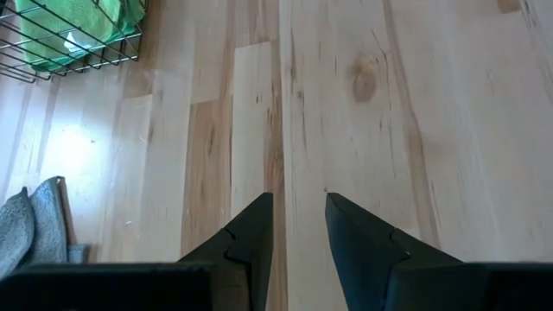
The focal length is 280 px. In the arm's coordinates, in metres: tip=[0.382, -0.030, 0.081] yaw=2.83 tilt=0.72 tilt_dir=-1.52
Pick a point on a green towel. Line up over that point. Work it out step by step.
Green towel: at (91, 17)
Where the gripper would land: (333, 225)
Error right in the image ≈ -0.225 m
Error up in the image ≈ 0.207 m
Image right, in the arm's axes = (cos(yaw), sin(yaw)) = (cos(2.83), sin(2.83)) = (-0.952, 0.307)
Image up, in the arm's axes = (-sin(yaw), cos(yaw)) = (-0.307, -0.952)
Move = error right × image right + error up × image up = -0.225 × (-0.952, 0.307) + 0.207 × (-0.307, -0.952) = (0.151, -0.266) m
Goal = tip + move = (0.382, -0.030) + (0.151, -0.266) = (0.533, -0.296) m
Length of the move = √(0.151² + (-0.266)²) = 0.306 m
Lined up to begin with (within 0.02 m)? 0.306 ≥ 0.02, so no
